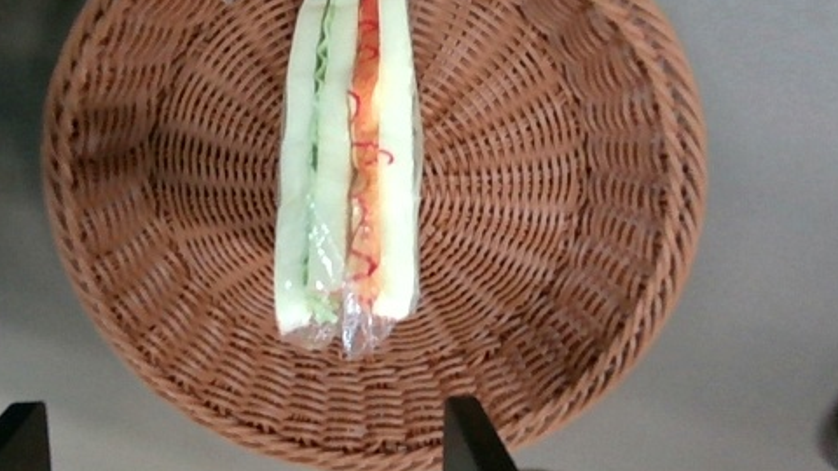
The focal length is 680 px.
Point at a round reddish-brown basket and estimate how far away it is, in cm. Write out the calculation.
Pixel: (564, 171)
Edges: (58, 248), (689, 73)
Size in the image = √((689 − 58)² + (248 − 73)²) = 655 px
True size ≈ 28.8 cm
Distance from the camera = focal length × true size / size in the image = 680 × 28.8 / 655 = 29.9 cm
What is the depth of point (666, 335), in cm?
36.9
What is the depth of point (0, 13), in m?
0.34
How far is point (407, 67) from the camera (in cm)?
26.8
